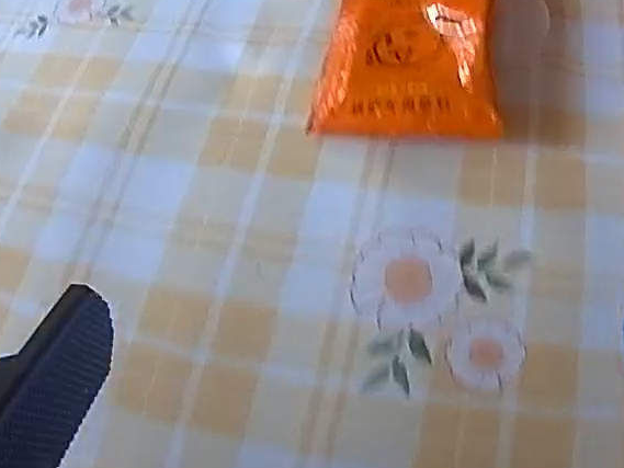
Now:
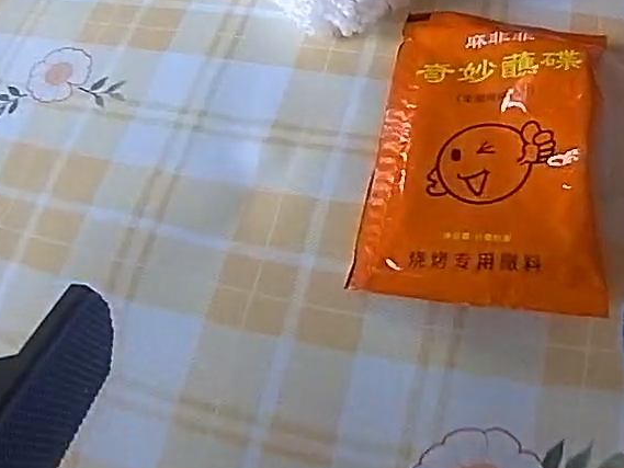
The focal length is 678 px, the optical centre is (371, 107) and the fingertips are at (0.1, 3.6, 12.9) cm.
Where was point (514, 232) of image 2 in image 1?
[429, 84]
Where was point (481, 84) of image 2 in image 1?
out of view
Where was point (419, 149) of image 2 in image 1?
[361, 38]
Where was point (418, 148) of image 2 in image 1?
[361, 37]
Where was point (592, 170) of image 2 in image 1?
[493, 46]
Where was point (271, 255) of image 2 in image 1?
[248, 116]
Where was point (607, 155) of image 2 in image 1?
[507, 41]
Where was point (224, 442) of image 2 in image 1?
[209, 250]
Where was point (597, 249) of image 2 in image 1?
[495, 97]
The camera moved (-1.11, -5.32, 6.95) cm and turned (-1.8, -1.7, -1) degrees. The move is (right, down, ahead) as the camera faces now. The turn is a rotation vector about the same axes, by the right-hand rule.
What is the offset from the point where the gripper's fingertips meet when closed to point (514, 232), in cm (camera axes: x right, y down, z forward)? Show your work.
Match in image 1: (429, 84)
Lens distortion: small
With the camera's turn undone = (429, 84) rotated by (1.8, 1.7, 1) degrees = (450, 64)
Disparity in y = 64 − 232 = -168 px
Pixels from centre = 64 − 107 = -43 px
Depth = (focal length × move down − pixels from centre × move ahead) / disparity = (678 × (-5.32) − (-43) × 6.95) / (-168) = (-3606.96 − (-298.85)) / (-168) = -3308.11 / (-168) = 19.7 cm
Right of the camera ≈ 4.3 cm
Down from the camera ≈ 3.7 cm
From the fingertips = (right, down, depth) − fingertips = (4.3, 3.7, 19.7) − (0.1, 3.6, 12.9) = (4.2, 0.1, 6.8) cm
Would the fingertips close on that exact spot? no
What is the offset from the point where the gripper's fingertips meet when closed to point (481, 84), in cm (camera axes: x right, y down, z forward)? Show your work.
Match in image 1: out of view, so can't triangulate
Depth ≈ 23.2 cm
Right of the camera = (x − centre x) × depth / focal length = (481 − 371) × 23.2 / 678 = 3.8 cm
Down from the camera = (y − centre y) × depth / focal length = (84 − 107) × 23.2 / 678 = -0.8 cm
From the fingertips = (right, down, depth) − fingertips = (3.8, -0.8, 23.2) − (0.1, 3.6, 12.9) = (3.7, -4.4, 10.3) cm
Would the fingertips close on that exact spot? no
